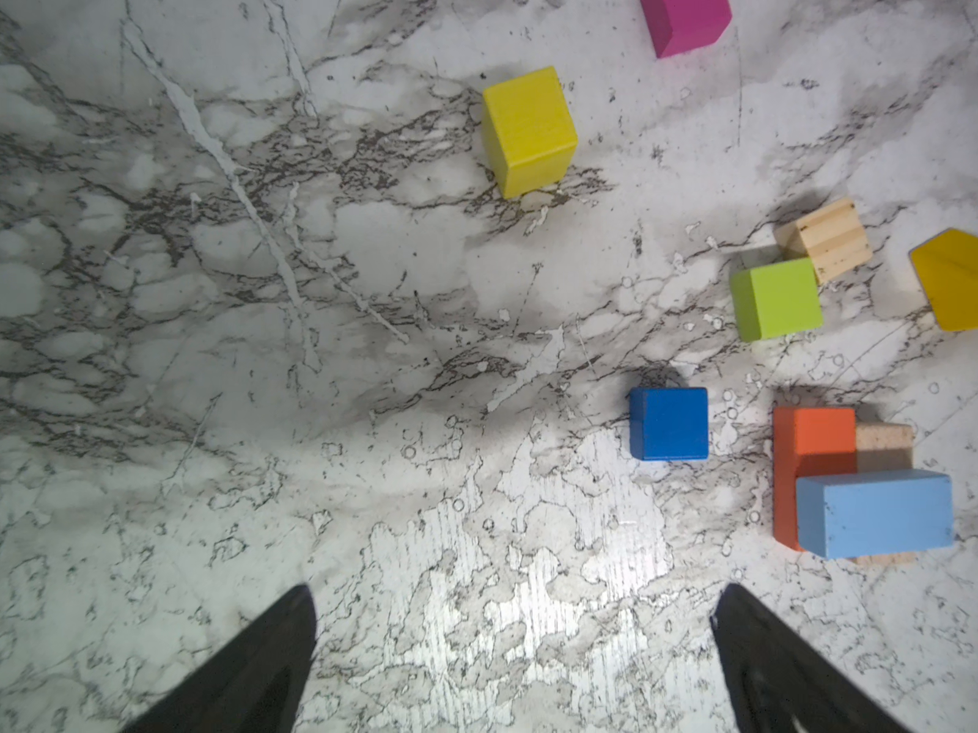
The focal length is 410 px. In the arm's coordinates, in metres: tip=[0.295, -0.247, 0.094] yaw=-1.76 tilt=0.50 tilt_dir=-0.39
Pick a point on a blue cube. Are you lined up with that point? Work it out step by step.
Blue cube: pixel (669, 422)
Spot straight below the gripper: (486, 503)
Offset right in the picture: about 0.078 m
Offset up in the picture: about 0.034 m
Picture right, in the arm's axes = (cos(yaw), sin(yaw)) = (cos(-1.76), sin(-1.76)) = (-0.188, -0.982)
Picture up, in the arm's axes = (-sin(yaw), cos(yaw)) = (0.982, -0.188)
Move = offset right * picture right + offset up * picture up = 0.078 * (-0.188, -0.982) + 0.034 * (0.982, -0.188) = (0.019, -0.083) m
Target = tip + move = (0.295, -0.247) + (0.019, -0.083) = (0.314, -0.330) m
Distance to move = sqrt(0.019^2 + (-0.083)^2) = 0.085 m
Lined up (within 0.02 m)? 0.085 >= 0.02, so no
